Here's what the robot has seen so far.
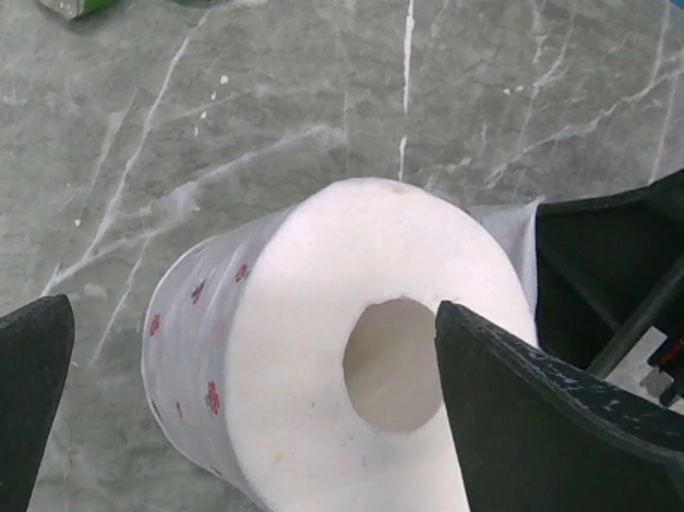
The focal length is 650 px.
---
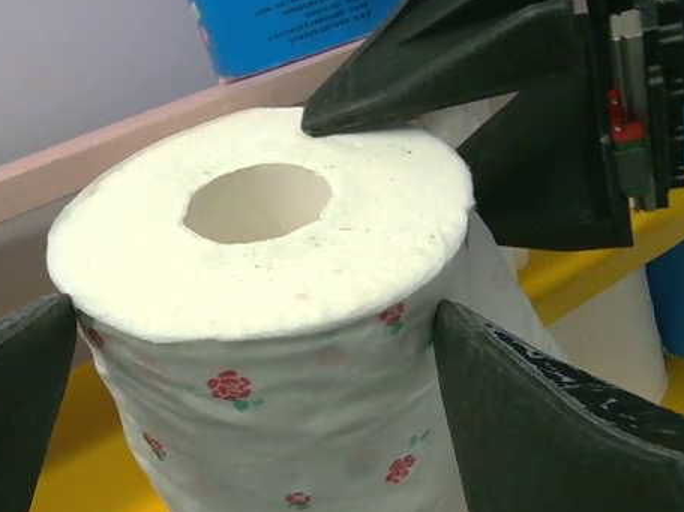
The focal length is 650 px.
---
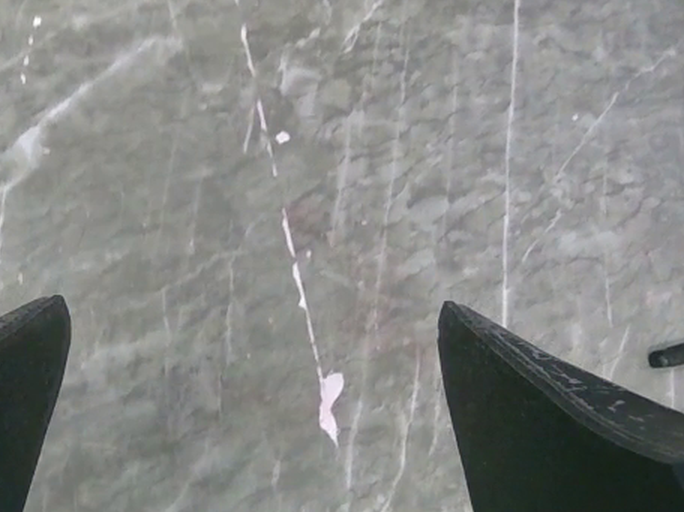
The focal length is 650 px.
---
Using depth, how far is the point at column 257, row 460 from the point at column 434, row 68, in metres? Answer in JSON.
{"value_m": 0.238}
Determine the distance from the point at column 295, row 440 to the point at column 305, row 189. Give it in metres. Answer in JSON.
{"value_m": 0.122}
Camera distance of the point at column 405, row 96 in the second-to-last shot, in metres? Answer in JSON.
{"value_m": 0.178}
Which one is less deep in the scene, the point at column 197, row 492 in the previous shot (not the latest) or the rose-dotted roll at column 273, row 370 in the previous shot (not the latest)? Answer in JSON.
{"value": "rose-dotted roll at column 273, row 370 in the previous shot (not the latest)"}
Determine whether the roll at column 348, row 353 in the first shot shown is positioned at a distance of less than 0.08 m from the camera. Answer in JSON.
{"value": false}
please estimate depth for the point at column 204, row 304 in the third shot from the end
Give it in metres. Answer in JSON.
{"value_m": 0.199}
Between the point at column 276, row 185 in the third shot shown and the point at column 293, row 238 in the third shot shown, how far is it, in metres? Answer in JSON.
{"value_m": 0.028}
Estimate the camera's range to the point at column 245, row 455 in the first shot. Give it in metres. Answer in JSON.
{"value_m": 0.168}
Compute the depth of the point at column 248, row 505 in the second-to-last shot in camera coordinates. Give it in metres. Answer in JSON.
{"value_m": 0.158}
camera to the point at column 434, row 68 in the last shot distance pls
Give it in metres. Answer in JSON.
{"value_m": 0.380}
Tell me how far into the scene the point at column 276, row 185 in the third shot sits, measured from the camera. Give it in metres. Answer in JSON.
{"value_m": 0.321}
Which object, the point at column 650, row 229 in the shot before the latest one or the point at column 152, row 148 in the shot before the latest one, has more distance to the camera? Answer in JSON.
{"value": "point at column 650, row 229 in the shot before the latest one"}
